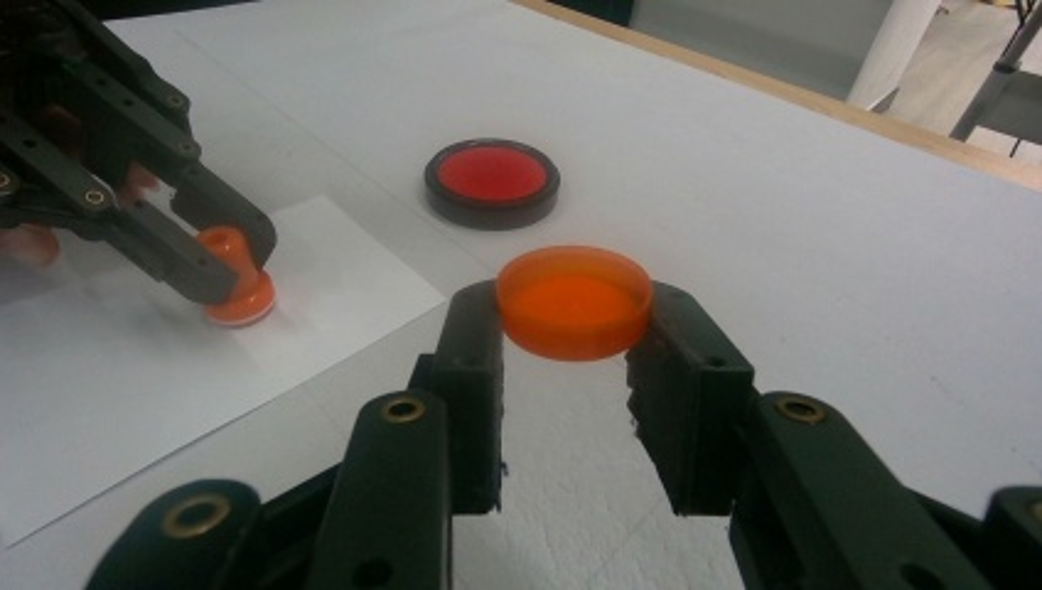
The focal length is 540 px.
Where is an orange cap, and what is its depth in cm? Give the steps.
Position in the image: (246, 306)
Opposite edges: (232, 227), (242, 323)
Size in the image = sqrt((242 - 232)^2 + (323 - 227)^2) = 97 px
Physical size ≈ 3.5 cm
Distance = focal length * physical size / size in the image = 540 * 3.5 / 97 = 19.5 cm
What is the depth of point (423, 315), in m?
0.21
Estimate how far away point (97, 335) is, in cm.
19.4
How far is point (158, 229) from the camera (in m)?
0.17
